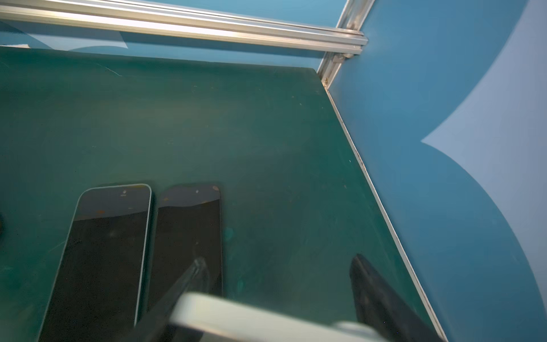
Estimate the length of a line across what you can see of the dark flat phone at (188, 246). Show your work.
Real size ≈ 7.2 cm
Opposite edges: (153, 245), (221, 248)
Size in the image = √((221 − 153)² + (248 − 245)²) = 68 px
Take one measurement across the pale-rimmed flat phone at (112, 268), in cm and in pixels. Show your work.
Real size ≈ 7.7 cm
Opposite edges: (63, 255), (142, 277)
Size in the image = √((142 − 63)² + (277 − 255)²) = 82 px
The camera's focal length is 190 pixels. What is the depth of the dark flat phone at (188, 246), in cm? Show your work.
Distance from the camera = focal length × real size ÷ size in the image = 190 × 7.2 ÷ 68 = 20.1 cm
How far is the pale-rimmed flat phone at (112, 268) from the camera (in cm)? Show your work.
Distance from the camera = focal length × real size ÷ size in the image = 190 × 7.7 ÷ 82 = 17.8 cm
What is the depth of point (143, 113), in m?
0.293
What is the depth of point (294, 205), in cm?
27.1
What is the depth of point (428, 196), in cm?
27.6
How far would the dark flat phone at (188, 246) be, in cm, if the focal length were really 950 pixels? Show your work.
Distance from the camera = focal length × real size ÷ size in the image = 950 × 7.2 ÷ 68 = 100.6 cm
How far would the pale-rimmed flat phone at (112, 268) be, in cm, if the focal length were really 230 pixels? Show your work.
Distance from the camera = focal length × real size ÷ size in the image = 230 × 7.7 ÷ 82 = 21.6 cm
